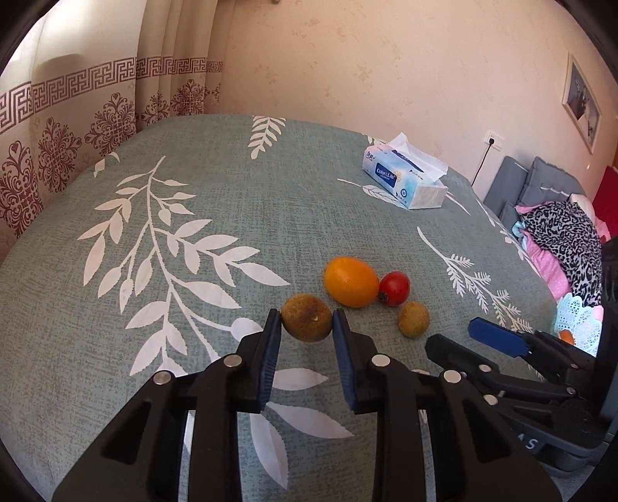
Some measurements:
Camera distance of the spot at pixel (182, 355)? In camera coordinates, the spot at pixel (182, 355) has a depth of 12.7 centimetres.
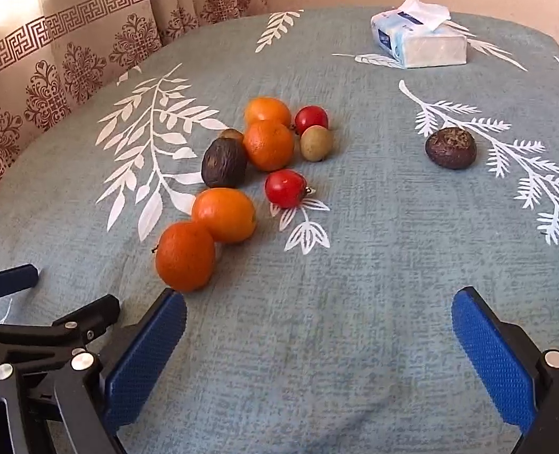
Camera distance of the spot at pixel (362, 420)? In camera coordinates, the spot at pixel (362, 420) has a depth of 12.1 centimetres.
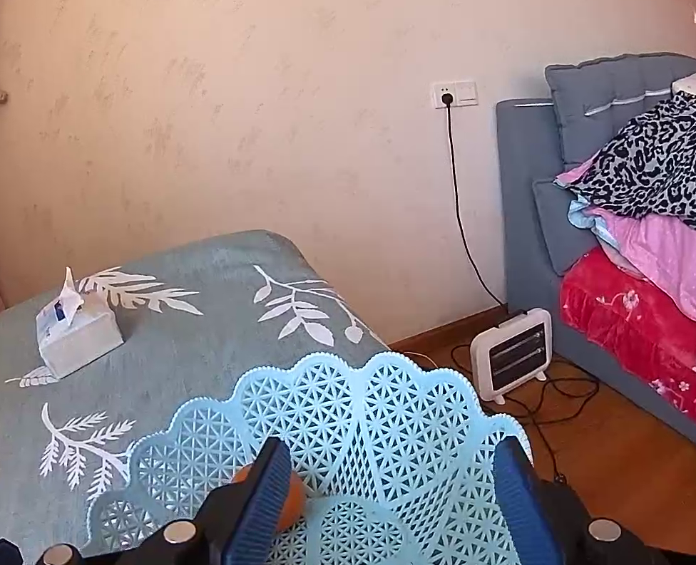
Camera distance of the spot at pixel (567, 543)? In camera coordinates, the spot at pixel (567, 543) has a depth of 6.5 centimetres.
